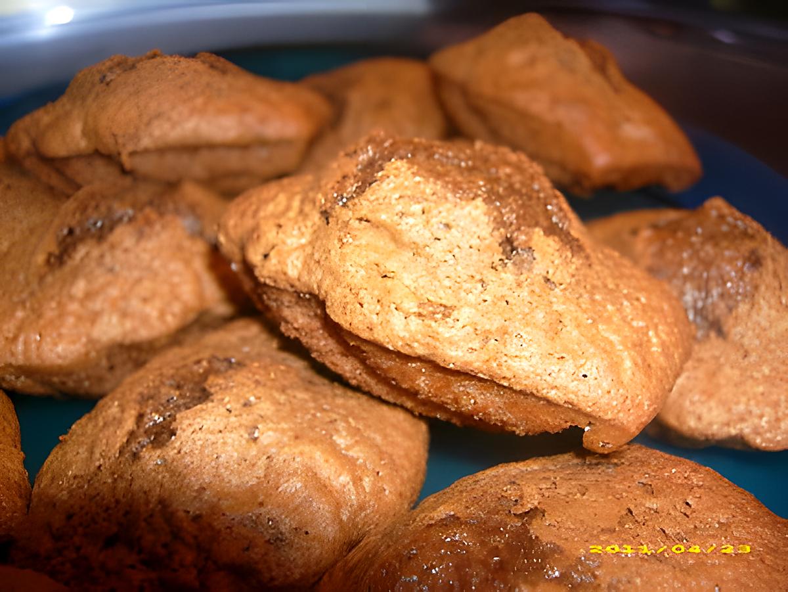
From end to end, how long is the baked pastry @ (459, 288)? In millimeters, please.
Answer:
70 mm.
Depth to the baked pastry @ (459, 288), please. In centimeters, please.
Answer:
13.4 cm.
